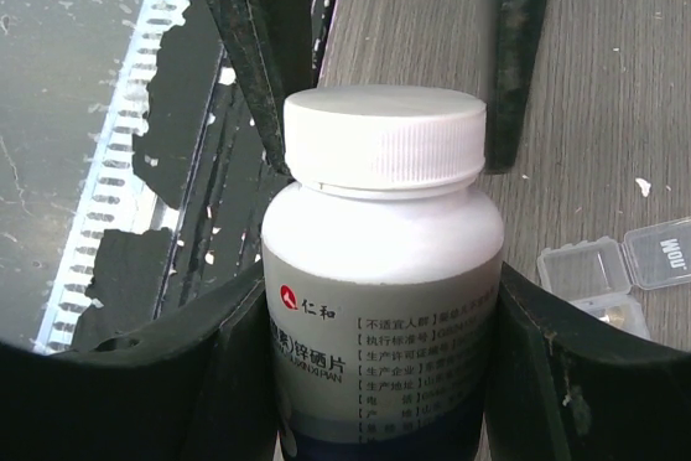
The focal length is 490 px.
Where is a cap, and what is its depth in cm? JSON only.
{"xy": [369, 136], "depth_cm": 7.9}
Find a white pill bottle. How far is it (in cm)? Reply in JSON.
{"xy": [384, 241], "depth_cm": 8.1}
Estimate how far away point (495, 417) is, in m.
0.110
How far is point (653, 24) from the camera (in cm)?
28.2
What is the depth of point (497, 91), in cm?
9.1
